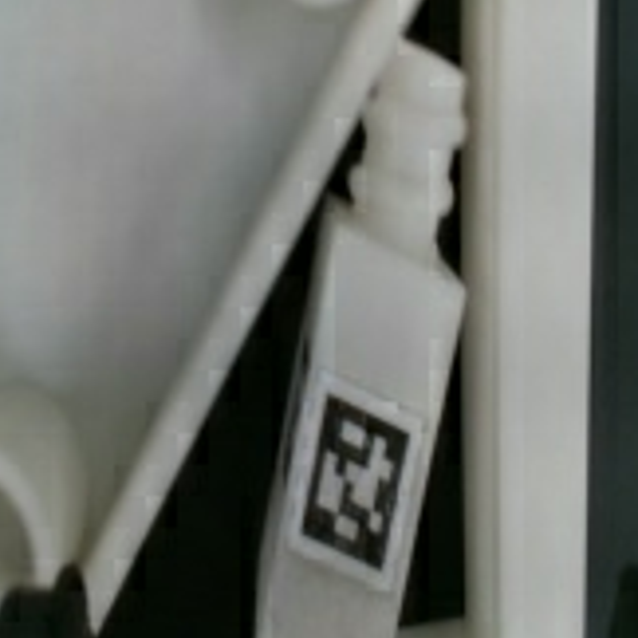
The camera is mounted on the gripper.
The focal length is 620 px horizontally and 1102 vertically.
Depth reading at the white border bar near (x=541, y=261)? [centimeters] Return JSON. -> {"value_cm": 14}
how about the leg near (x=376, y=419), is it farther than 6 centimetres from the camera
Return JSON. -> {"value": true}
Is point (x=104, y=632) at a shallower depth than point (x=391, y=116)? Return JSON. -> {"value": false}
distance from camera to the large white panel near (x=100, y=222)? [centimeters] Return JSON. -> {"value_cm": 16}
